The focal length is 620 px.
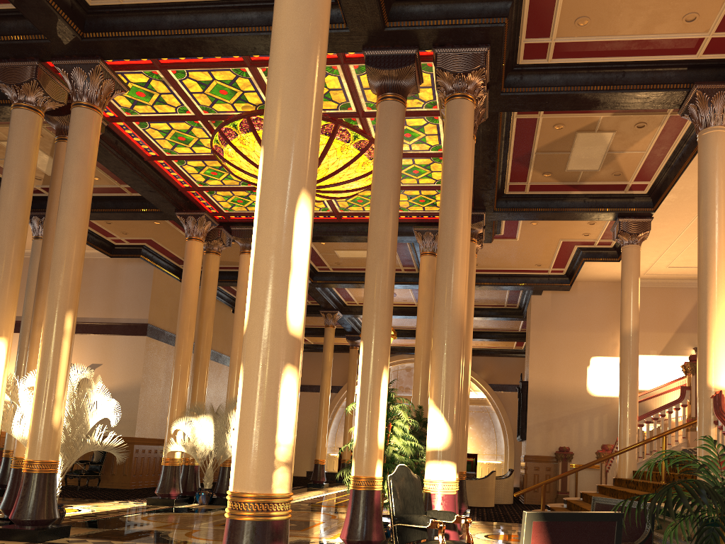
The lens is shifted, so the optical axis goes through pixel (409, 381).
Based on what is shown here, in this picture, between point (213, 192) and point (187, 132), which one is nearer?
point (187, 132)

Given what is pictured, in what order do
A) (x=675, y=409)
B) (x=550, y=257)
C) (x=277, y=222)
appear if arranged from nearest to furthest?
(x=277, y=222), (x=675, y=409), (x=550, y=257)

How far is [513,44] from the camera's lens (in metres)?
7.42

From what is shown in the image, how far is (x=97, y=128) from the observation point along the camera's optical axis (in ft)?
25.8

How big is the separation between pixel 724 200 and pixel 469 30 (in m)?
3.70

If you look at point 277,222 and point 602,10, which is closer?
point 277,222

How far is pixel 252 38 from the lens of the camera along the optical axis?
23.5 feet

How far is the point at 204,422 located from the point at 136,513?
8.13 feet

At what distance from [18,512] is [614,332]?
48.3ft

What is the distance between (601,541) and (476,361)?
25.7 metres

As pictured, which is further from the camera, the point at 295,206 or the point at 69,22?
the point at 69,22

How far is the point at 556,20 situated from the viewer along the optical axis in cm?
703

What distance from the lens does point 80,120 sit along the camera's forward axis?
771cm

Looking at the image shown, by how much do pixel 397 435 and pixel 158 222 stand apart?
9468 millimetres

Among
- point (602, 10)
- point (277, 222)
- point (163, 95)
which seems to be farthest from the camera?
point (163, 95)

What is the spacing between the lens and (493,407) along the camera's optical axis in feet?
92.8

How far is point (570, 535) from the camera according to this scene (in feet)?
10.6

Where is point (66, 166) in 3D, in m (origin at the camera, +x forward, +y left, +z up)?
(7.66, 4.33, 2.67)

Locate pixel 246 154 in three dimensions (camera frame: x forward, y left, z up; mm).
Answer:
(9803, 2678, 3624)

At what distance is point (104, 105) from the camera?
7.96 m

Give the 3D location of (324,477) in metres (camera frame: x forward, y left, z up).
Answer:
(20.15, 2.78, -3.14)

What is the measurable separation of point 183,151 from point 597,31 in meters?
6.98

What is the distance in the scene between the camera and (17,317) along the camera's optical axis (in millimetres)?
16774
